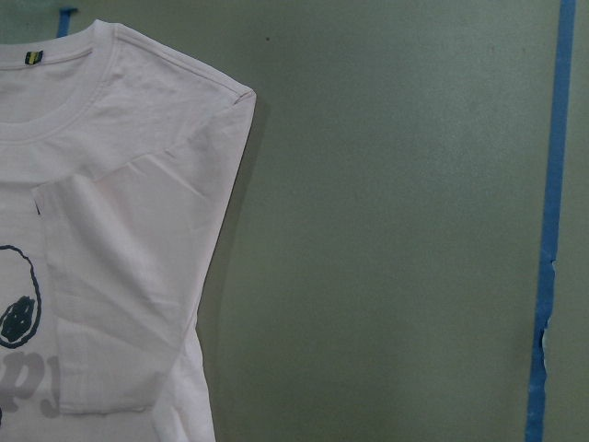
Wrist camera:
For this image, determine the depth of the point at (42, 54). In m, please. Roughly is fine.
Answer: ~0.37 metres
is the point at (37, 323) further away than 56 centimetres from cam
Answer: No
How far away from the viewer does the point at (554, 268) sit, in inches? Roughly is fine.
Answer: ~11 inches
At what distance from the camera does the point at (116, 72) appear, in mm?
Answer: ~354 millimetres
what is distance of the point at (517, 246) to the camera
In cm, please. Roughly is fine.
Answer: ~28 centimetres
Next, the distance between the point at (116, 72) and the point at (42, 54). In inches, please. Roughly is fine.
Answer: ~3 inches
